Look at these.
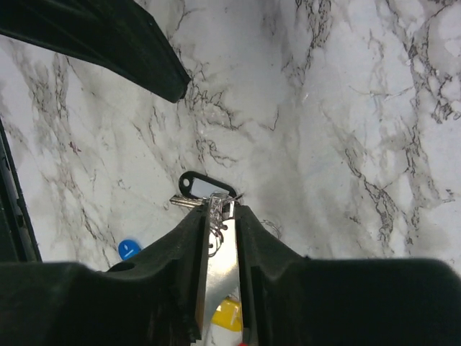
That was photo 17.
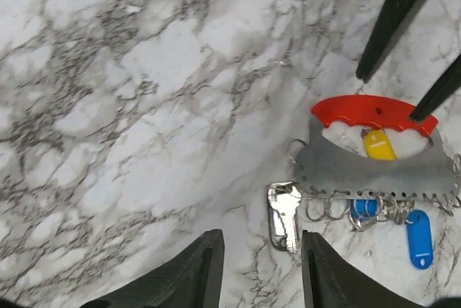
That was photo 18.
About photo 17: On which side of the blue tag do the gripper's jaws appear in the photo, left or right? Right.
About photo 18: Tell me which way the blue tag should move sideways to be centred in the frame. Left.
